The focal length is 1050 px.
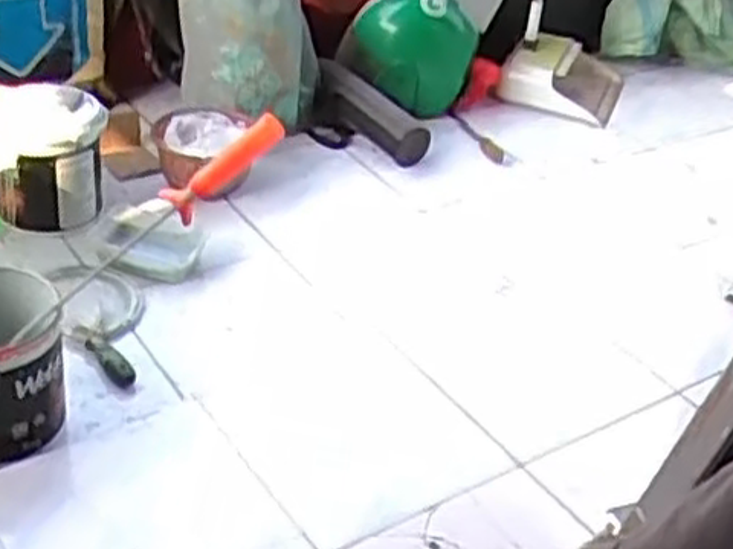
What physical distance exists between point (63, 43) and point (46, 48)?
0.03 m

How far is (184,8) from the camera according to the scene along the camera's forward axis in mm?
1813

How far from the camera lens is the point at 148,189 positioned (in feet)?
5.81

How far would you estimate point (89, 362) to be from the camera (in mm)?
1381

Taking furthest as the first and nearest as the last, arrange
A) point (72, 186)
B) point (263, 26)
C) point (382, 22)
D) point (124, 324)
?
point (382, 22) → point (263, 26) → point (72, 186) → point (124, 324)

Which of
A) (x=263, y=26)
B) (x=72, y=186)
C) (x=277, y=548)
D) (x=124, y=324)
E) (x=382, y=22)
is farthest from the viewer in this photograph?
(x=382, y=22)

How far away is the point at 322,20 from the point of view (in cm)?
223.1

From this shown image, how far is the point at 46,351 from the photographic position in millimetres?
1188

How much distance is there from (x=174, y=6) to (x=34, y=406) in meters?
0.86

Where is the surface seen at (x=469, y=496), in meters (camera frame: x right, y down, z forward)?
(0.118, 0.256, 1.231)

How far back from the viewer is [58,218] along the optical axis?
5.392ft

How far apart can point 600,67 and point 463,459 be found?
1135 mm

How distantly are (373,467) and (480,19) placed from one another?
111.4 centimetres

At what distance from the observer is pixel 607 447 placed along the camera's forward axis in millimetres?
1332

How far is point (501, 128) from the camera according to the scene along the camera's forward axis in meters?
2.01

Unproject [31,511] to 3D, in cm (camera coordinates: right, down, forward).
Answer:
(-37.2, 26.3, 116.4)

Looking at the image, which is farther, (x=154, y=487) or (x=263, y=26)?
(x=263, y=26)

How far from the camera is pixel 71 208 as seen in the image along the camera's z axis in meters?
1.64

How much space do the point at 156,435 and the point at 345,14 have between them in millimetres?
1230

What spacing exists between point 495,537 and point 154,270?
66.1 centimetres

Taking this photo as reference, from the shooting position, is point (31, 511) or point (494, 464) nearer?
point (31, 511)

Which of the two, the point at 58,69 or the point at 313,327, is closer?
the point at 313,327

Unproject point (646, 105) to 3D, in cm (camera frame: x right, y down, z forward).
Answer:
(64.3, -38.8, 244.2)
